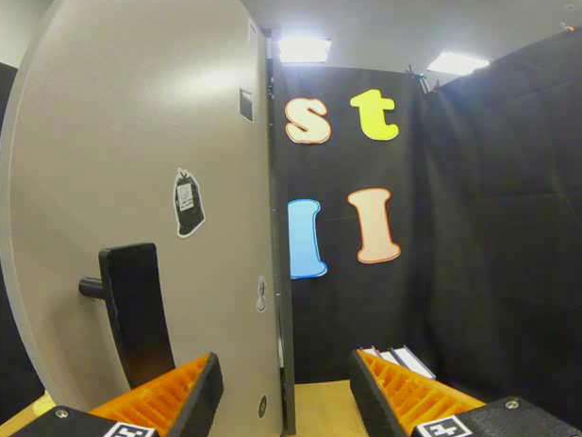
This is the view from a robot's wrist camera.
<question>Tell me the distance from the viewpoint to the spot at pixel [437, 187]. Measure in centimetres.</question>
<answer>111.2cm</answer>
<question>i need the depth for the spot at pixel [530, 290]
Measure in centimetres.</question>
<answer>70.2cm</answer>
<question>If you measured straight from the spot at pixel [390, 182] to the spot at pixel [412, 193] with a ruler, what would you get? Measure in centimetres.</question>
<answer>10.5cm</answer>
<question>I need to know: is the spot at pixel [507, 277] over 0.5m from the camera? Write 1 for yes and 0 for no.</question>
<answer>1</answer>
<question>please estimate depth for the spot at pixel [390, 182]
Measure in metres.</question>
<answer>1.165m</answer>
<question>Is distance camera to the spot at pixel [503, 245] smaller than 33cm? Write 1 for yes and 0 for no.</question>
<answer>0</answer>
